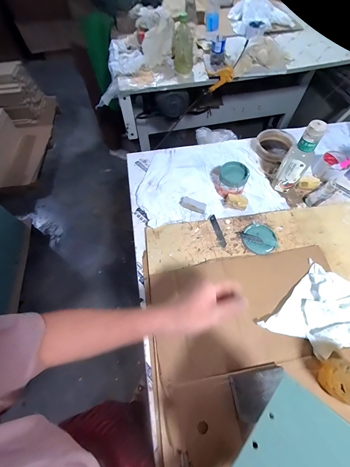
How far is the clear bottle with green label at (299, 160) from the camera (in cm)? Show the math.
Edge pixels: (324, 122), (276, 191)
Actual size ≈ 22.2 cm
Apparent size = √((324 - 276)² + (191 - 122)²) = 84 px
Focal length ≈ 210 px
Depth = focal length · actual size / apparent size = 210 · 22.2 / 84 = 55.5 cm
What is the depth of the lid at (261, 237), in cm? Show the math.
Edge pixels: (241, 239), (277, 239)
Actual size ≈ 9.3 cm
Apparent size = 277 - 241 = 36 px
Depth = focal length · actual size / apparent size = 210 · 9.3 / 36 = 54.3 cm
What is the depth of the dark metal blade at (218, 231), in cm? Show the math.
Edge pixels: (211, 215), (224, 248)
Actual size ≈ 9.4 cm
Apparent size = √((224 - 211)² + (248 - 215)²) = 35 px
Depth = focal length · actual size / apparent size = 210 · 9.4 / 35 = 56.4 cm
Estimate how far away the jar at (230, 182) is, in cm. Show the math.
Edge pixels: (226, 162), (226, 197)
Actual size ≈ 10.2 cm
Apparent size = 197 - 162 = 35 px
Depth = focal length · actual size / apparent size = 210 · 10.2 / 35 = 61.2 cm
